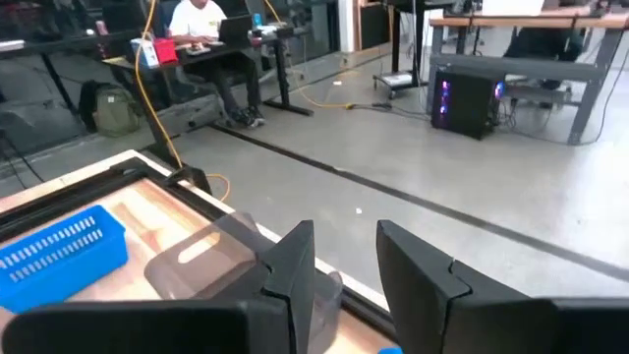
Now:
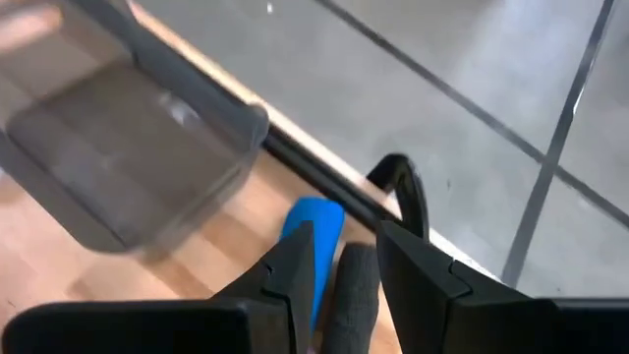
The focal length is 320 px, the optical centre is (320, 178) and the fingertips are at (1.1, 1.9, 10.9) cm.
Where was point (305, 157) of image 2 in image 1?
[373, 309]
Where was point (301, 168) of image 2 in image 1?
[372, 320]
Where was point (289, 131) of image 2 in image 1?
[359, 291]
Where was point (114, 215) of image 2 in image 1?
out of view
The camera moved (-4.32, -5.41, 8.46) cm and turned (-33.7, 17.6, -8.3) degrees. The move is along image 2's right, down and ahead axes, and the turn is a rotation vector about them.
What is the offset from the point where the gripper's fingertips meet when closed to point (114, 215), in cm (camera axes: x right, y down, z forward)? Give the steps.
In image 1: out of view, so can't triangulate
Depth ~ 25.2 cm
Right of the camera ~ -16.5 cm
Down from the camera ~ 3.0 cm
From the fingertips = (right, down, depth) - fingertips = (-16.5, 3.0, 25.2) - (1.1, 1.9, 10.9) = (-17.6, 1.1, 14.3) cm
Is that point where the fingertips would close? no
